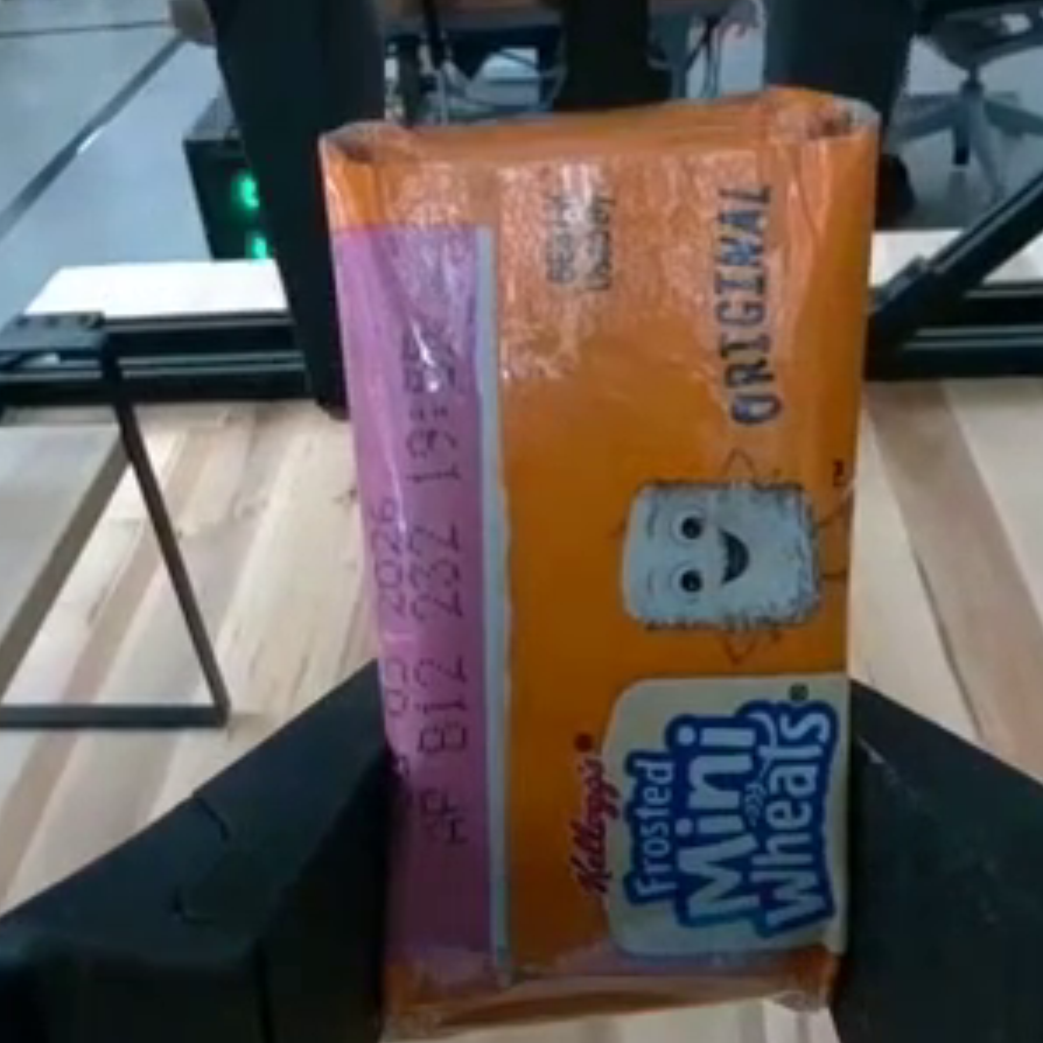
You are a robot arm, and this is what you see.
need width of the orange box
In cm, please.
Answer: It's about 3.5 cm across.
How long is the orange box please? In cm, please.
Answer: 6.8 cm end to end.
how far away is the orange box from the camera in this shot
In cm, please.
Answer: Roughly 8.2 cm.
